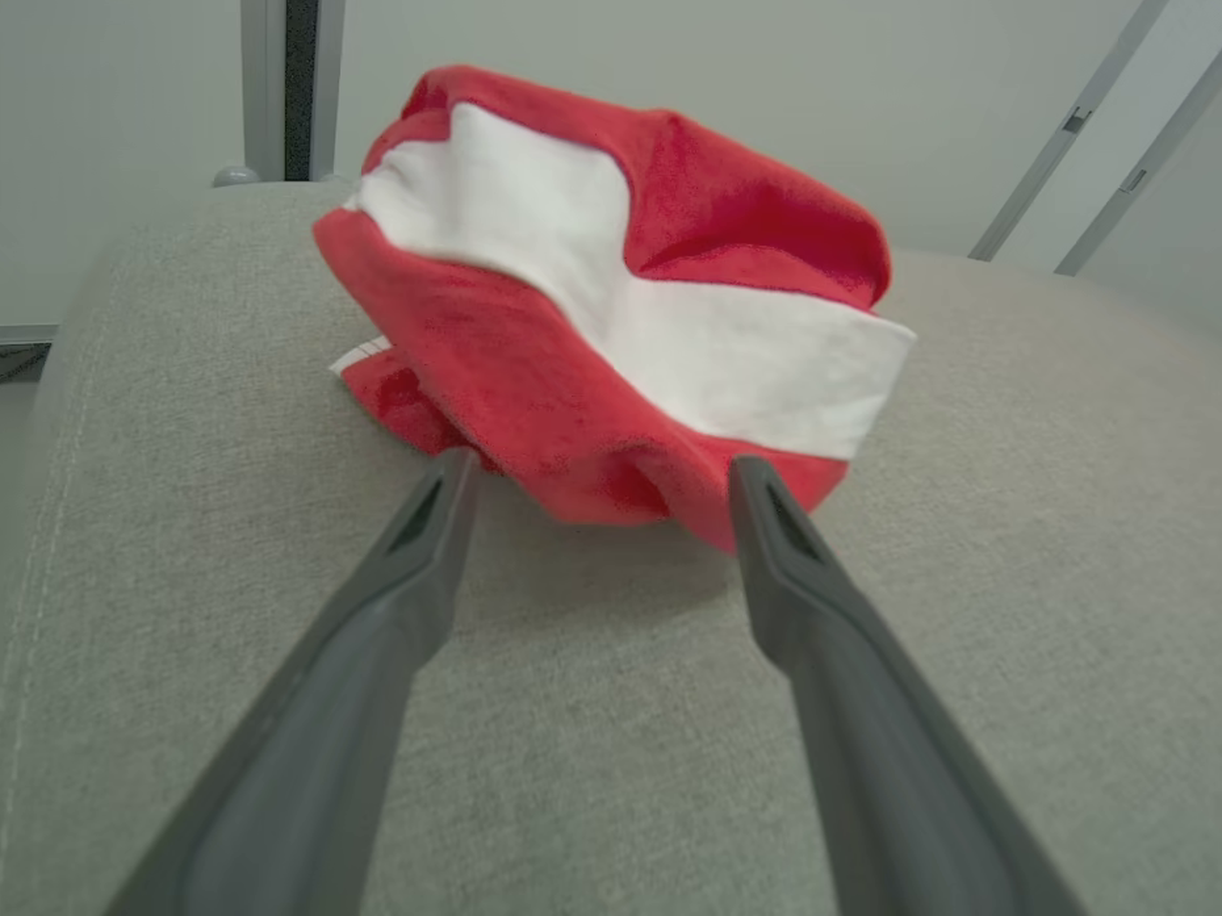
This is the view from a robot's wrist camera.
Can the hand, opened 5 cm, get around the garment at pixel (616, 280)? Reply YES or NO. NO.
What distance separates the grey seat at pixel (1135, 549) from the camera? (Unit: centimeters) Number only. 25.9
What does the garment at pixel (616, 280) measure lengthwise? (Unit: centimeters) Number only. 12.5
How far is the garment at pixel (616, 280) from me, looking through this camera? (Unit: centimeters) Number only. 12.9
